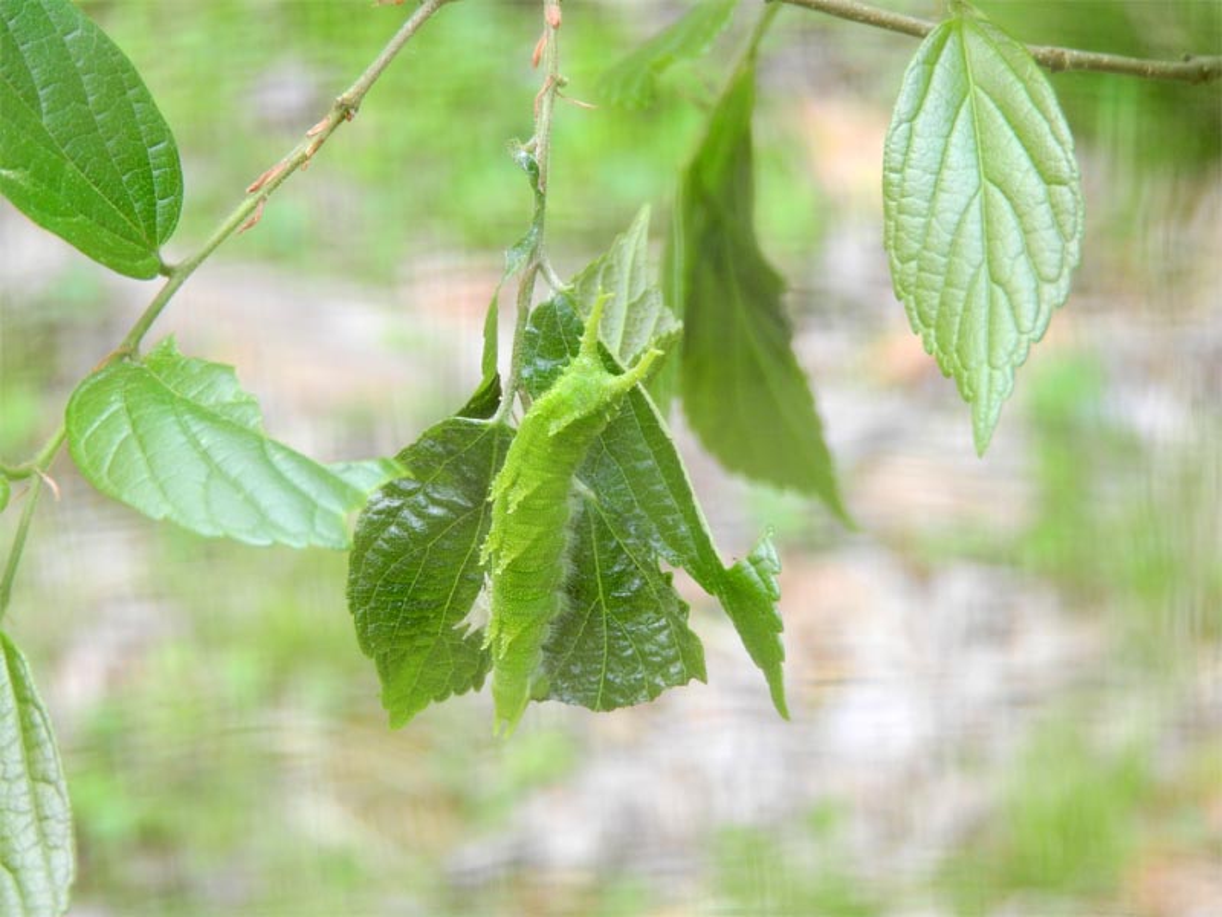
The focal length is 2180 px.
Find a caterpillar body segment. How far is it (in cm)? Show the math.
Position in the image: (544, 514)
Edges: (498, 725), (602, 300)
Size in pixels = √((602 - 498)² + (725 - 300)²) = 438 px
True size ≈ 3.2 cm
Distance from the camera = focal length × true size / size in pixels = 2180 × 3.2 / 438 = 15.9 cm
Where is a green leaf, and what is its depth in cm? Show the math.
Position in the image: (740, 317)
Edges: (740, 69), (772, 482)
Size in pixels = √((772 - 740)² + (482 - 69)²) = 414 px
True size ≈ 4.4 cm
Distance from the camera = focal length × true size / size in pixels = 2180 × 4.4 / 414 = 23.2 cm
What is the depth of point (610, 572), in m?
0.17
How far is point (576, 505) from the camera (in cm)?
16.5
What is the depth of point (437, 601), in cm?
17.0
